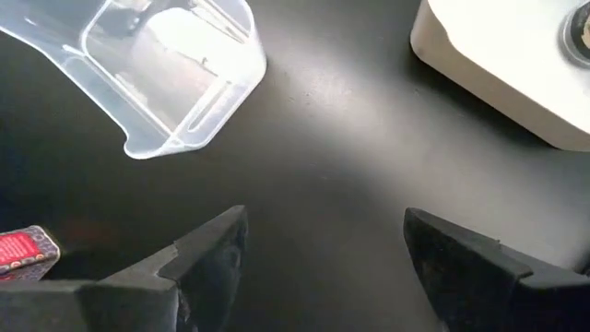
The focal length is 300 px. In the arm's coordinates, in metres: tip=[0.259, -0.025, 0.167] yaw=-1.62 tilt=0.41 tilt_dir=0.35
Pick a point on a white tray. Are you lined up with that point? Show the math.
White tray: at (516, 64)
Where the gripper would land: (338, 191)
Offset right in the picture ≈ 0.155 m
Offset up in the picture ≈ 0.114 m
Picture right, in the arm's axes = (cos(yaw), sin(yaw)) = (cos(-1.62), sin(-1.62)) = (-0.049, -0.999)
Picture up, in the arm's axes = (-sin(yaw), cos(yaw)) = (0.999, -0.049)
Move = offset right * picture right + offset up * picture up = 0.155 * (-0.049, -0.999) + 0.114 * (0.999, -0.049) = (0.106, -0.160) m
Target = tip + move = (0.259, -0.025) + (0.106, -0.160) = (0.365, -0.185) m
Length of the move = sqrt(0.106^2 + (-0.160)^2) = 0.192 m
Lined up (within 0.02 m)? 0.192 >= 0.02, so no
